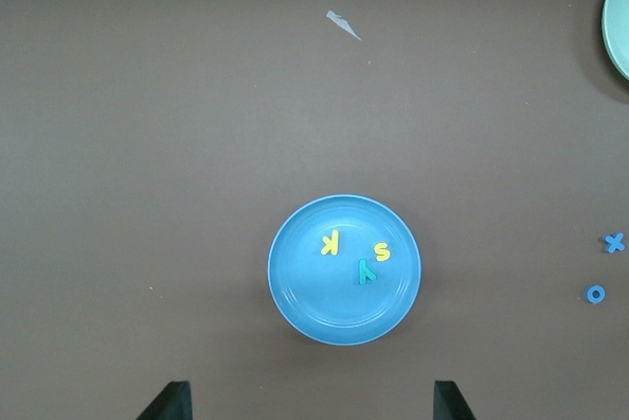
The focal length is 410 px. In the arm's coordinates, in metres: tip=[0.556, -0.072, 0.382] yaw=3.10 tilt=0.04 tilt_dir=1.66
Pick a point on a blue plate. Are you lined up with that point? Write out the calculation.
Blue plate: at (344, 262)
Spot straight below the gripper: (331, 246)
Offset right in the picture ~ 0.017 m
Offset up in the picture ~ -0.021 m
Picture right, in the arm's axes = (cos(yaw), sin(yaw)) = (cos(3.10), sin(3.10)) = (-0.999, 0.042)
Picture up, in the arm's axes = (-sin(yaw), cos(yaw)) = (-0.042, -0.999)
Move = offset right * picture right + offset up * picture up = 0.017 * (-0.999, 0.042) + (-0.021) * (-0.042, -0.999) = (-0.016, 0.022) m
Goal = tip + move = (0.556, -0.072) + (-0.016, 0.022) = (0.540, -0.050) m
Length of the move = sqrt((-0.016)**2 + 0.022**2) = 0.027 m
Lined up (within 0.02 m)? 0.027 >= 0.02, so no
